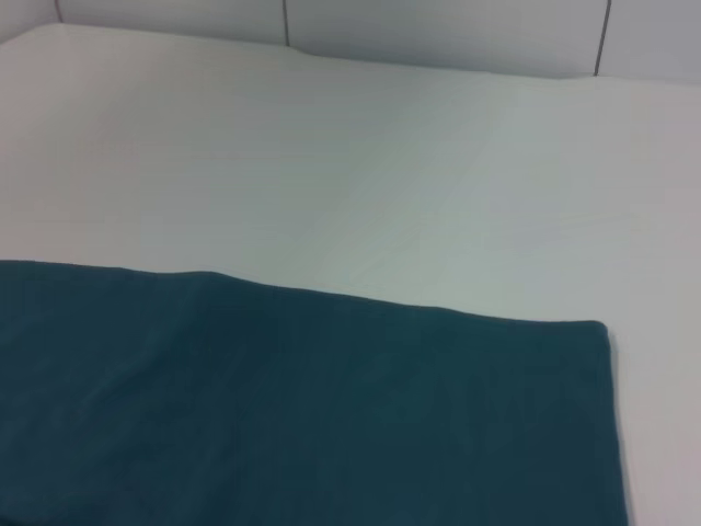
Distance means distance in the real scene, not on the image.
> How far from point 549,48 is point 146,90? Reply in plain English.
That's roughly 444 mm.
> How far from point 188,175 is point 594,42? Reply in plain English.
That's roughly 431 mm.
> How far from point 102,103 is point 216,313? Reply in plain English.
That's roughly 390 mm.
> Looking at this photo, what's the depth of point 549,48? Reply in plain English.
I'd say 711 mm.
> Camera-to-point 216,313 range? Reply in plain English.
It's roughly 458 mm from the lens.
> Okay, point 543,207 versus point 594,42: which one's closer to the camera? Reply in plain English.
It's point 543,207.
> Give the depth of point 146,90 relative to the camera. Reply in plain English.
751 mm or so.
